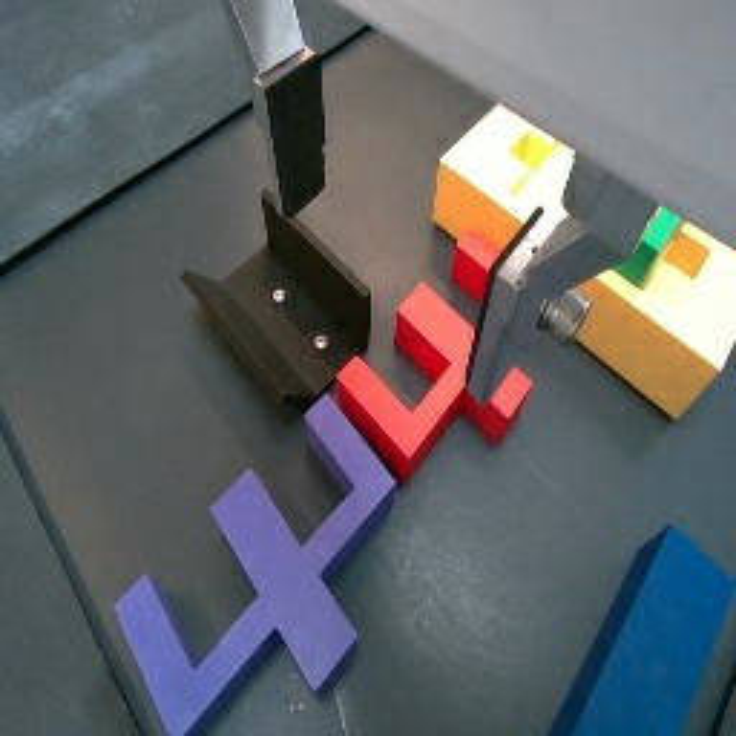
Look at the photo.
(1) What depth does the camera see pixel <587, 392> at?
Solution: 339mm.
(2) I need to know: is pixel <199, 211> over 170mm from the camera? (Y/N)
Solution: Y.
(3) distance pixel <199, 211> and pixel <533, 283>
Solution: 387mm.
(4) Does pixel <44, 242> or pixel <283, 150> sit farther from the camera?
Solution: Pixel <44, 242>.
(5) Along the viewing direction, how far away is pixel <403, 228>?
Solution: 415mm.
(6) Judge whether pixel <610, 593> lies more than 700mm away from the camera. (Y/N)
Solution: N.
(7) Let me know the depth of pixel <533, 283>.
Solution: 105mm.
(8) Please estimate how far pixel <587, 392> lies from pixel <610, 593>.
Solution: 112mm.
